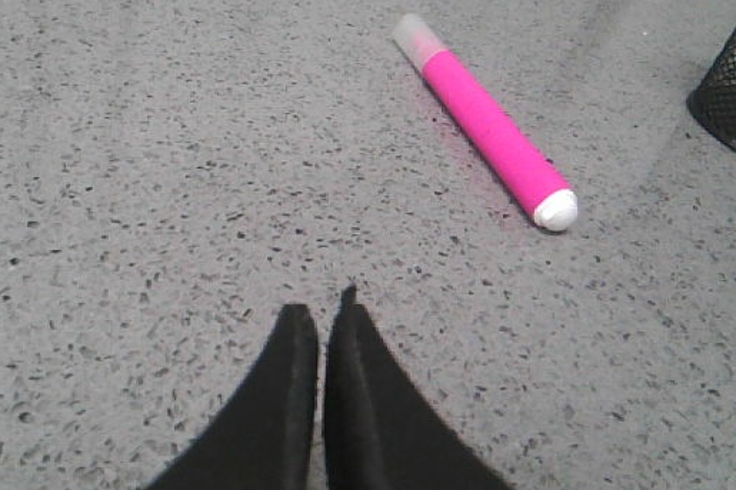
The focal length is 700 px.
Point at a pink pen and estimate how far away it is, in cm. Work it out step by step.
Location: (485, 122)
Edges: (467, 136), (502, 109)
Span in the image = sqrt((502 - 467)^2 + (136 - 109)^2) = 44 px
Physical span: about 1.6 cm
Depth = focal length * physical span / span in the image = 700 * 1.6 / 44 = 25.5 cm
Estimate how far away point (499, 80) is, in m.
0.318
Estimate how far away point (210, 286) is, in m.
0.180
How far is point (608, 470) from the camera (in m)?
0.161
